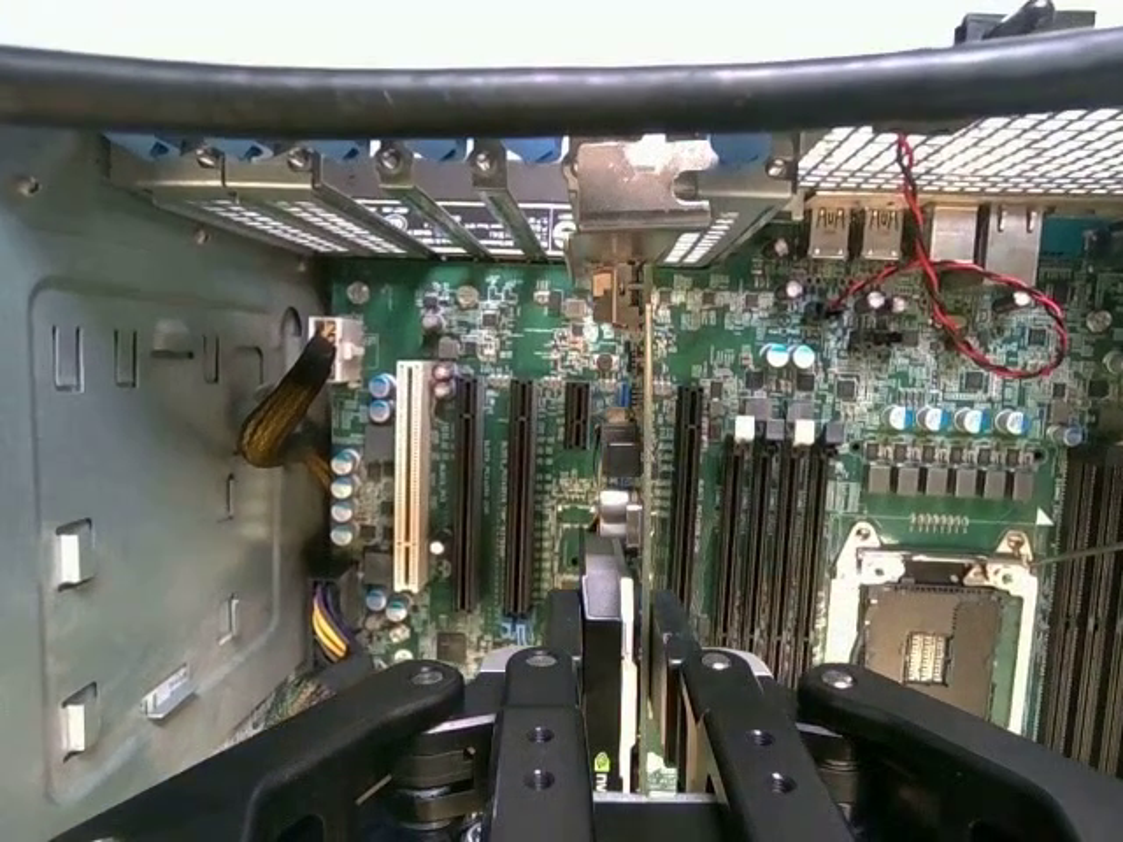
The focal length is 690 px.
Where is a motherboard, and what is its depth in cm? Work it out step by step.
Pixel: (844, 492)
Edges: (334, 479), (1064, 490)
Size in pixels = √((1064 − 334)² + (490 − 479)²) = 730 px
Actual size ≈ 27.0 cm
Distance from the camera = focal length × actual size ÷ size in pixels = 690 × 27.0 ÷ 730 = 25.5 cm
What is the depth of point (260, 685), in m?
0.24
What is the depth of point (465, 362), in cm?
26.2
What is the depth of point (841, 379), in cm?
25.2
